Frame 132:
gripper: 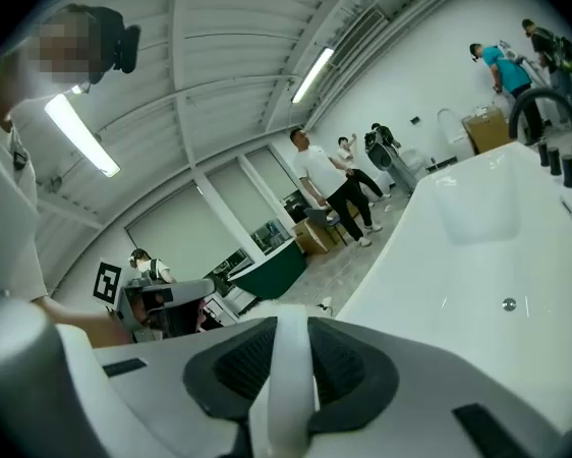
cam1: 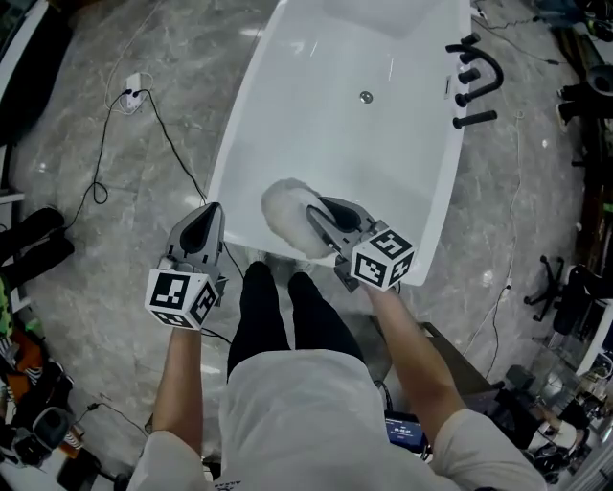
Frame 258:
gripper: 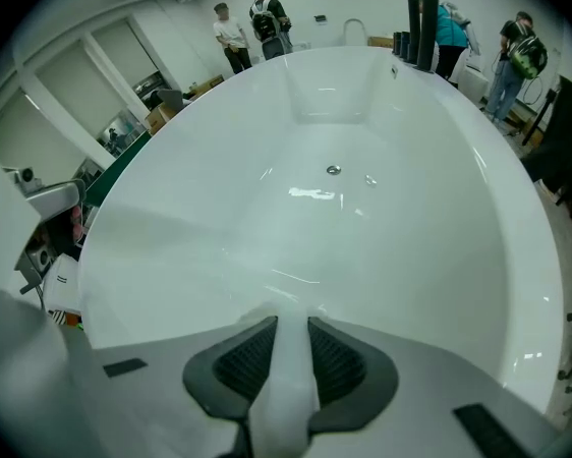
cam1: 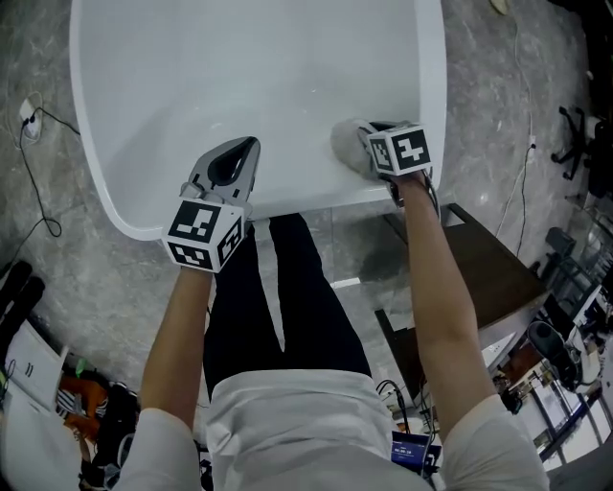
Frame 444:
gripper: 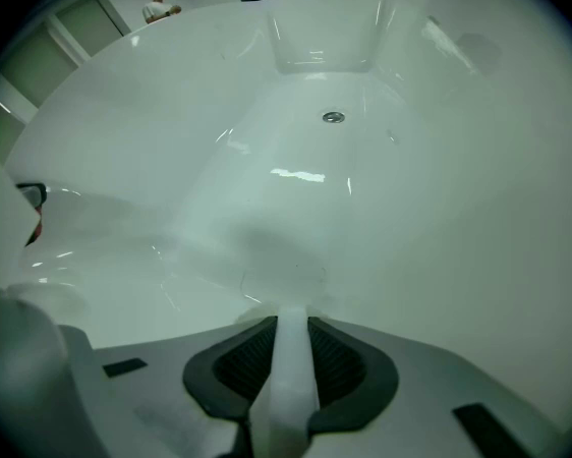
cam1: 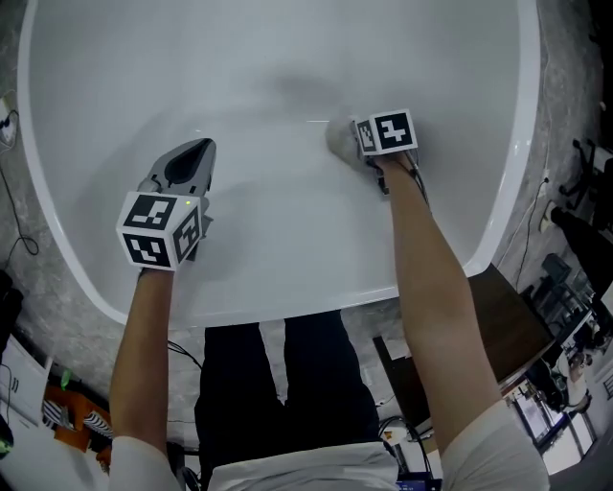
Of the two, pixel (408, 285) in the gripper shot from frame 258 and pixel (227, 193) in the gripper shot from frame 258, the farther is pixel (227, 193) in the gripper shot from frame 258.
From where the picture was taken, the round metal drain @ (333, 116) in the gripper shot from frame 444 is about 0.41 m away.
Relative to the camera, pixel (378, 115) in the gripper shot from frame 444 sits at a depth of 0.38 m.
